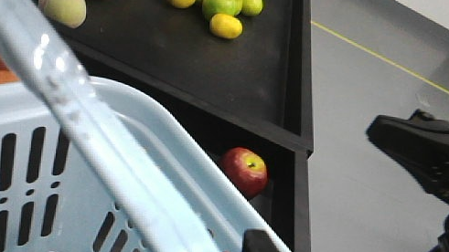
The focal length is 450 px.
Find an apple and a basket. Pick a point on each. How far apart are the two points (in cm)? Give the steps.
Apple: at (241, 163), depth ~ 60.7 cm
Basket: at (62, 217), depth ~ 32.7 cm
Offset across the image ~ 14.2 cm
Depth offset = 60.7 - 32.7 = 28.0 cm
Straight-line distance = sqrt(offset across the image**2 + depth offset**2) = sqrt(14.2**2 + 28.0**2) = 31.4 cm
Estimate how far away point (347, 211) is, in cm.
202.8
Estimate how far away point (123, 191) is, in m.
0.089
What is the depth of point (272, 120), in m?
0.856
